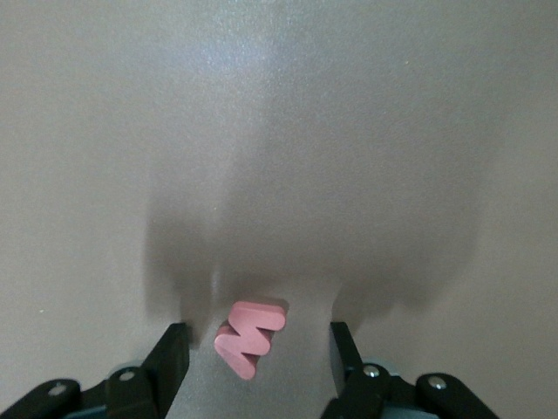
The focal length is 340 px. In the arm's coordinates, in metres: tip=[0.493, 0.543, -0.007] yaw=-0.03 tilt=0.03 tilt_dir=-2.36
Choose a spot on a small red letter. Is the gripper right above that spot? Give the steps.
Small red letter: at (251, 336)
Where the gripper would land: (258, 333)
Error right in the picture ≈ -0.002 m
Error up in the picture ≈ 0.004 m
Picture right, in the arm's axes = (cos(yaw), sin(yaw)) = (cos(-0.03), sin(-0.03)) = (1.000, -0.030)
Picture up, in the arm's axes = (-sin(yaw), cos(yaw)) = (0.030, 1.000)
Move = error right · picture right + error up · picture up = -0.002 · (1.000, -0.030) + 0.004 · (0.030, 1.000) = (-0.002, 0.004) m
Goal = tip + move = (0.493, 0.543) + (-0.002, 0.004) = (0.491, 0.547) m
Length of the move = √((-0.002)² + 0.004²) = 0.004 m
Lined up (within 0.02 m)? 0.004 < 0.02, so yes
